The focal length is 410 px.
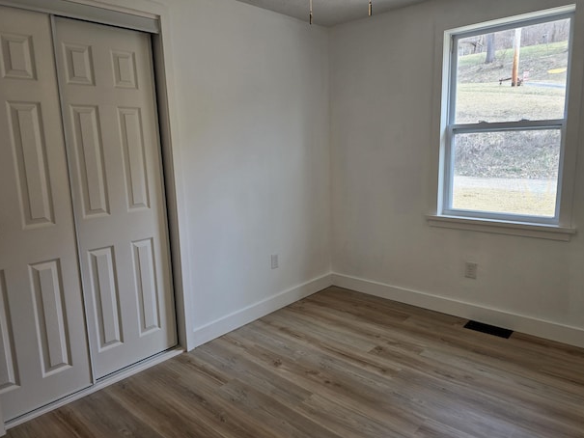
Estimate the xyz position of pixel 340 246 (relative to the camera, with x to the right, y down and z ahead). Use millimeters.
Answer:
(469, 268, 4035)

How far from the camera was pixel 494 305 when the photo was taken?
10.3 ft

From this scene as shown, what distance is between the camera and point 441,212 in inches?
133

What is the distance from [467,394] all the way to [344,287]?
1.81m

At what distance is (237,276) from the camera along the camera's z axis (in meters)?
3.22

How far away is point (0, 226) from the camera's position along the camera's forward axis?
205 centimetres

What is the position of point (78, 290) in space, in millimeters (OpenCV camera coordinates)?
(-1218, 411, 2357)

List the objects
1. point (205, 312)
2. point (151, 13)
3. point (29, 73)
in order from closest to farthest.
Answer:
1. point (29, 73)
2. point (151, 13)
3. point (205, 312)

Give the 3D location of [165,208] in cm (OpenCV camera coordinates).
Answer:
(-84, -7, 276)

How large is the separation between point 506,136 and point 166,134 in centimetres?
238

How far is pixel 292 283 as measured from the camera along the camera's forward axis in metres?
3.72

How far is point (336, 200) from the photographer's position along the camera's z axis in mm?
3991

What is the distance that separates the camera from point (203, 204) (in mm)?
2910

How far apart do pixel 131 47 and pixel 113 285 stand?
4.74ft

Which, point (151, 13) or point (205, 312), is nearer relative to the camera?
point (151, 13)

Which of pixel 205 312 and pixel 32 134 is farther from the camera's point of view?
pixel 205 312

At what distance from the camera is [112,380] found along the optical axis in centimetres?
251

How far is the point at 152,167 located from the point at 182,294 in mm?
876

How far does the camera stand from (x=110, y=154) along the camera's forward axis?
2.46m

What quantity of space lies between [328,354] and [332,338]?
24 cm

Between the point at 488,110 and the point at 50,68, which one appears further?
the point at 488,110

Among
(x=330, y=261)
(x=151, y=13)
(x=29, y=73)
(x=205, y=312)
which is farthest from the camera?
(x=330, y=261)

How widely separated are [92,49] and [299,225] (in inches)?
82.4
